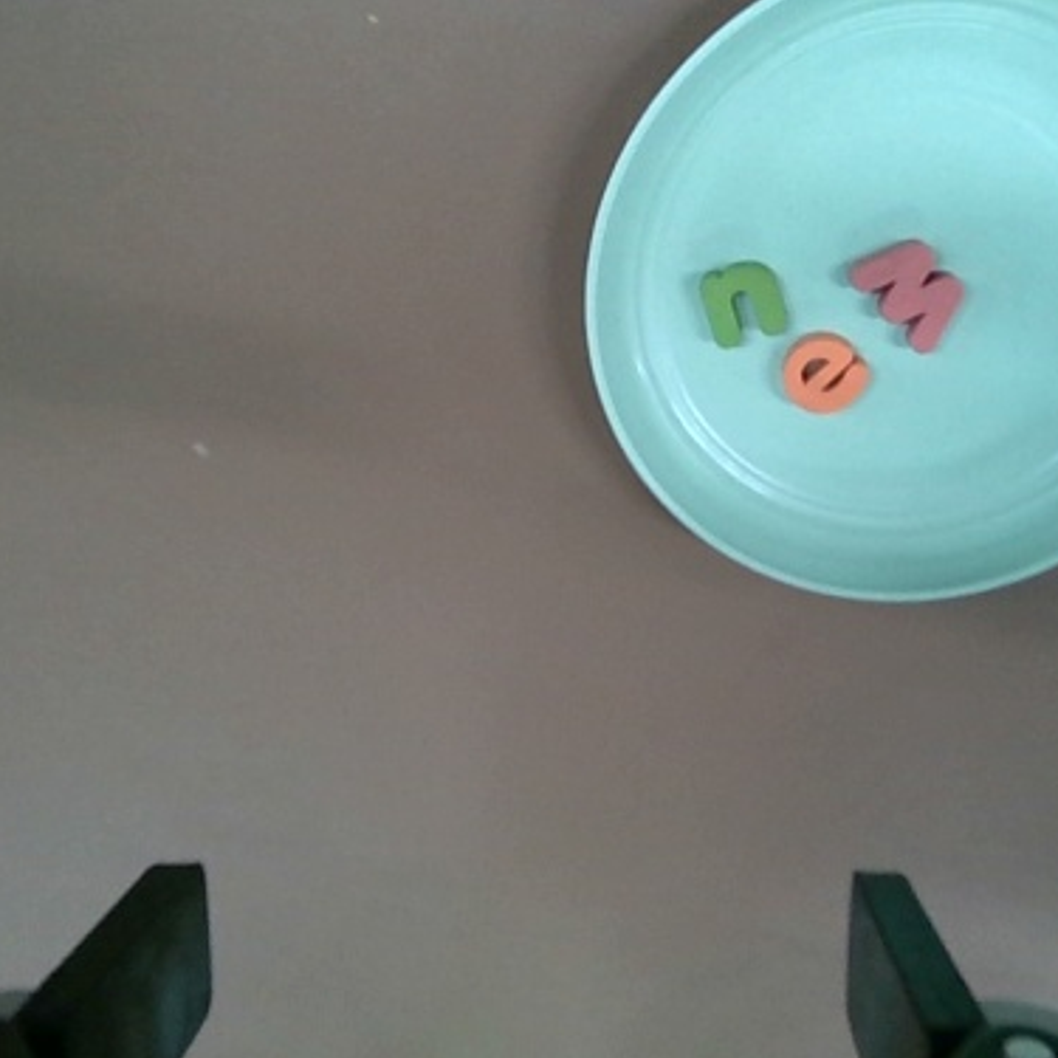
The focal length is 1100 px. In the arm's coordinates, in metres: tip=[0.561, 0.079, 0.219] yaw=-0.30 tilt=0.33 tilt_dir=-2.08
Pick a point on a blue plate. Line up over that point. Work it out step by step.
Blue plate: pixel (988, 100)
Going straight down, the gripper lands at: (613, 421)
Offset right in the image ≈ 0.107 m
Offset up in the image ≈ 0.093 m
Image right, in the arm's axes = (cos(yaw), sin(yaw)) = (cos(-0.30), sin(-0.30)) = (0.955, -0.296)
Image up, in the arm's axes = (-sin(yaw), cos(yaw)) = (0.296, 0.955)
Move = offset right × image right + offset up × image up = 0.107 × (0.955, -0.296) + 0.093 × (0.296, 0.955) = (0.130, 0.057) m
Goal = tip + move = (0.561, 0.079) + (0.130, 0.057) = (0.691, 0.136) m
Length of the move = √(0.130² + 0.057²) = 0.142 m
Lined up before the move (within 0.02 m)? 0.142 ≥ 0.02, so no
